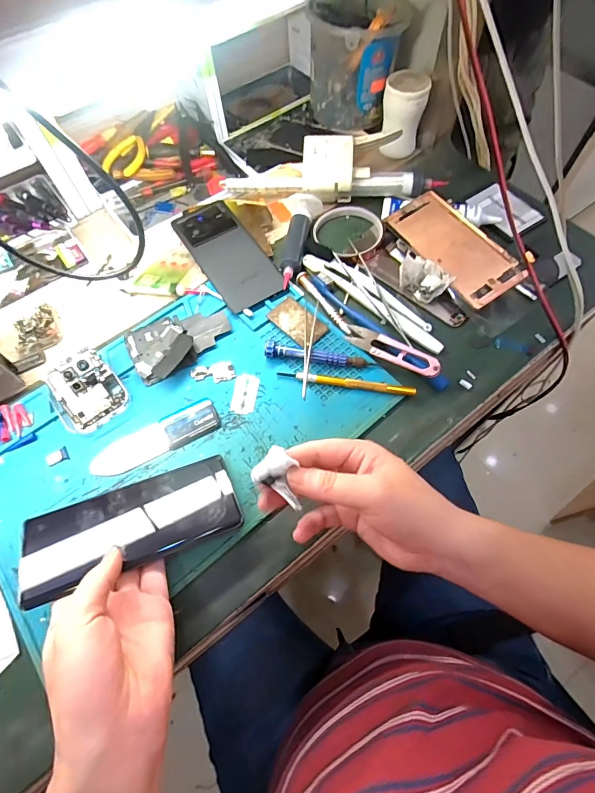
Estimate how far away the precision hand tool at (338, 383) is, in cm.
39.5
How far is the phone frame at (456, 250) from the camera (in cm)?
44.8
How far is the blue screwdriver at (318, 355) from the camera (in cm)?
40.6
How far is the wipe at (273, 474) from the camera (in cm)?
27.9
